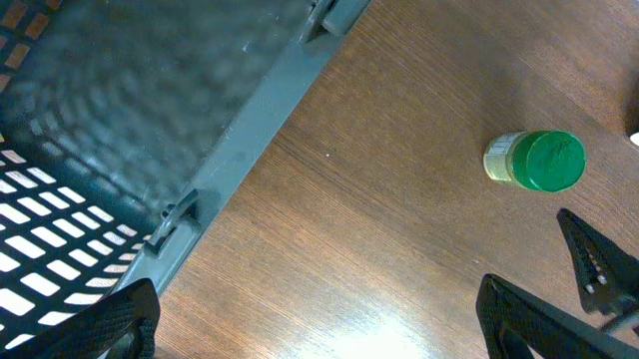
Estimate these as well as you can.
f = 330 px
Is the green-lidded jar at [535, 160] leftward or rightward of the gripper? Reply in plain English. Measured against the claw, the green-lidded jar at [535, 160] lies right.
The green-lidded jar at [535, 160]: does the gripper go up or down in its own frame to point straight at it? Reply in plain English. To aim directly at the green-lidded jar at [535, 160], the end effector must shift, in its own frame, down.
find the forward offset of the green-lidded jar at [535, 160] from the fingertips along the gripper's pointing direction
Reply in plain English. To be level with the green-lidded jar at [535, 160], the gripper must still advance 9.5in.
